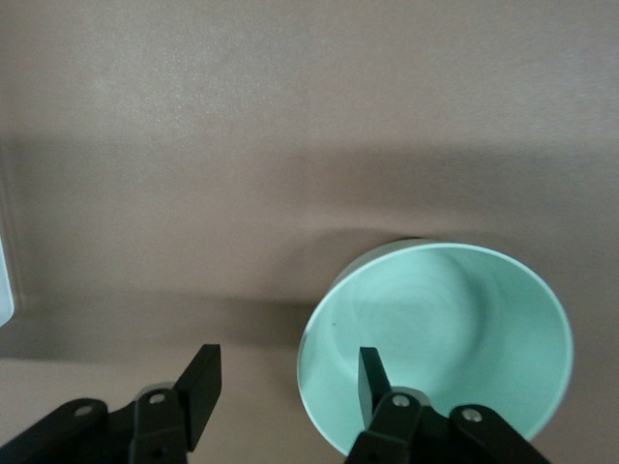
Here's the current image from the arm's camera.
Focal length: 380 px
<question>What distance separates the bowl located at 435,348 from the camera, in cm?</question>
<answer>21.3 cm</answer>
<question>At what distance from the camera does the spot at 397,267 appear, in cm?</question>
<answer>19.8 cm</answer>
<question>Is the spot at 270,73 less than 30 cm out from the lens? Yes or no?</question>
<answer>Yes</answer>
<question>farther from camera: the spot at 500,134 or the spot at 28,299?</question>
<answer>The spot at 28,299</answer>
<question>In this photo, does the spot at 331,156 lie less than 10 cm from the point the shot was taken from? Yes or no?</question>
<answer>No</answer>
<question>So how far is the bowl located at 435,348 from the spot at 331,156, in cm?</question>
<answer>12.4 cm</answer>
